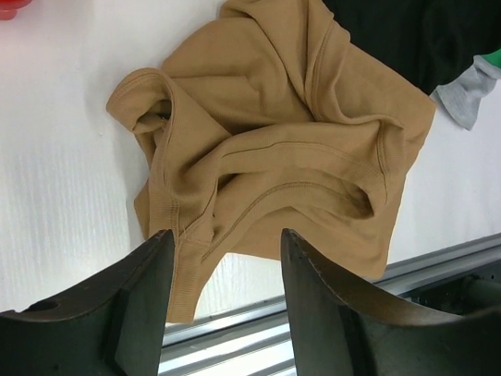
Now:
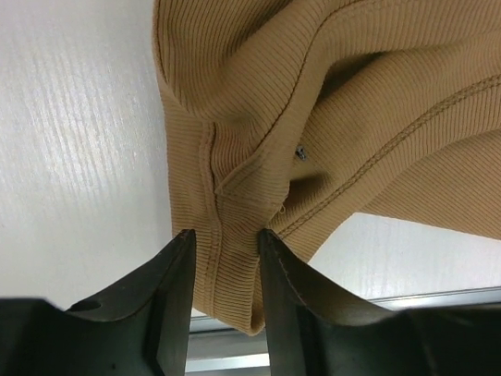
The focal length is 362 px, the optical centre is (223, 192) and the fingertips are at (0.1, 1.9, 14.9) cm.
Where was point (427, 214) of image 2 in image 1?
[260, 251]
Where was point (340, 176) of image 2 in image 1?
[226, 227]
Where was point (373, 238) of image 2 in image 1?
[237, 268]
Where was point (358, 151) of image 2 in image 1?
[232, 216]
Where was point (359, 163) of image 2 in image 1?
[233, 221]
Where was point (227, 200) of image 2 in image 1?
[185, 241]
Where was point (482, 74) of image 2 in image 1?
[274, 184]
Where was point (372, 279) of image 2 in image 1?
[239, 293]
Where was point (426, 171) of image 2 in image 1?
[258, 228]
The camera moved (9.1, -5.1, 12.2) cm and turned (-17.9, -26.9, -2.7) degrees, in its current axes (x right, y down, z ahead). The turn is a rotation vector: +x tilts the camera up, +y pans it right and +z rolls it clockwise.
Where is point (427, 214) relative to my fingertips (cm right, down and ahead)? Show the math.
In image 1: (260, 251)
Lens distortion: small
Without the rotation = (260, 251) rotated by (17.9, 26.9, 2.7) degrees = (456, 142)
Disparity in y = 142 - 214 = -72 px
Pixels from centre = 142 - 192 = -50 px
Depth = (focal length * move down - pixels from centre * move ahead) / disparity = (362 * (-5.1) - (-50) * 12.2) / (-72) = (-1846.2 - (-610)) / (-72) = -1236.2 / (-72) = 17.2 cm
Right of the camera = (x - centre x) * depth / focal length = (427 - 223) * 17.2 / 362 = 9.7 cm
Down from the camera = (y - centre y) * depth / focal length = (214 - 192) * 17.2 / 362 = 1.0 cm
Offset = (right, down, depth) - fingertips = (9.7, 1.0, 17.2) - (0.1, 1.9, 14.9) = (9.6, -0.9, 2.3) cm
Between the fingers? no
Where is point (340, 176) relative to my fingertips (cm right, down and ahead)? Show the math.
In image 1: (226, 227)
Lens distortion: small
Without the rotation = (226, 227) rotated by (17.9, 26.9, 2.7) degrees = (415, 112)
Disparity in x = 415 - 340 = 75 px
Pixels from centre = 415 - 223 = 192 px
Depth = (focal length * move right - pixels from centre * move ahead) / disparity = (362 * 9.1 - 192 * 12.2) / 75 = (3294.2 - 2342.4) / 75 = 951.8 / 75 = 12.7 cm
Right of the camera = (x - centre x) * depth / focal length = (340 - 223) * 12.7 / 362 = 4.1 cm
Down from the camera = (y - centre y) * depth / focal length = (176 - 192) * 12.7 / 362 = -0.6 cm
Offset = (right, down, depth) - fingertips = (4.1, -0.6, 12.7) - (0.1, 1.9, 14.9) = (4.0, -2.5, -2.2) cm
Between the fingers? no
